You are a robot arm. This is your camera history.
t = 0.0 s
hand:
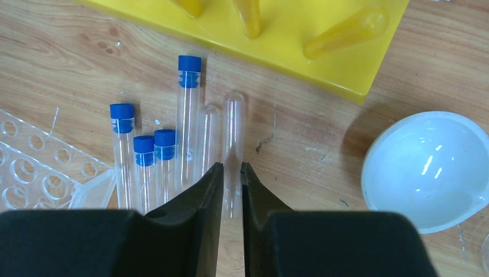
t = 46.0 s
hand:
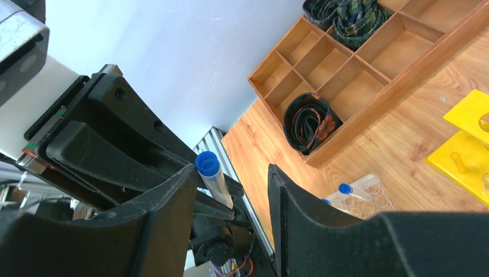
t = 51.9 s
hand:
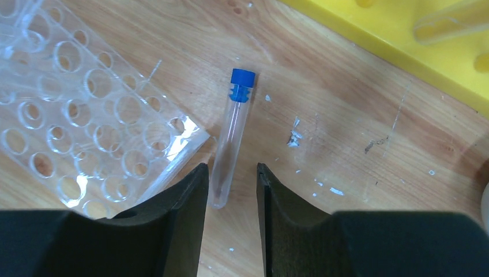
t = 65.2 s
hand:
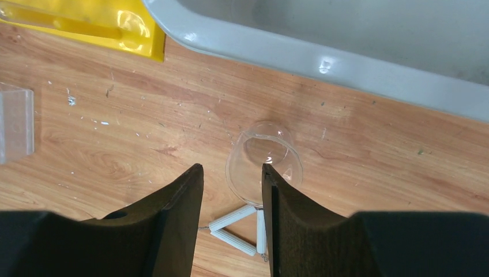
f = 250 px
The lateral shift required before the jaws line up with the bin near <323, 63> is 1.4 inches right.
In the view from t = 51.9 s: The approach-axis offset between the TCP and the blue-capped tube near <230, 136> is 0.6 inches.
